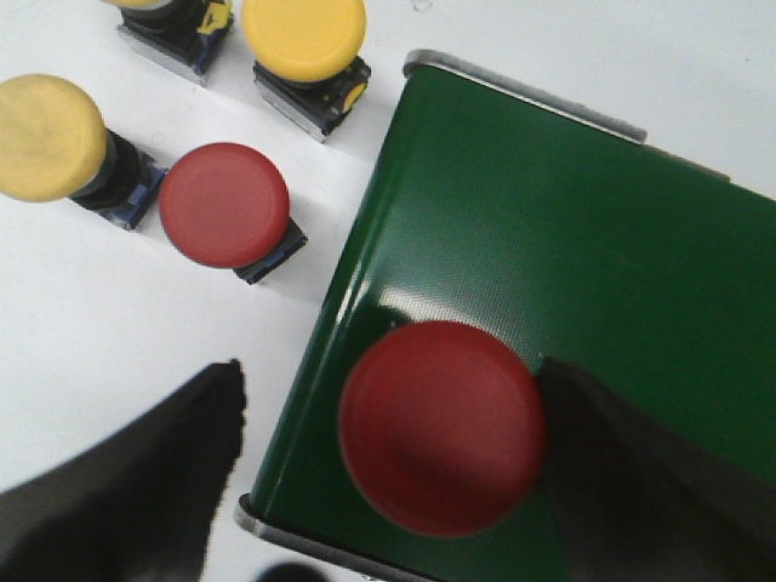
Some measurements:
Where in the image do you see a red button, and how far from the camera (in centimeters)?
[443, 427], 10.4 cm
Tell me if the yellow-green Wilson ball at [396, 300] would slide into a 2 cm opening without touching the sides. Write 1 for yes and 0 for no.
The camera can't see the yellow-green Wilson ball from here.
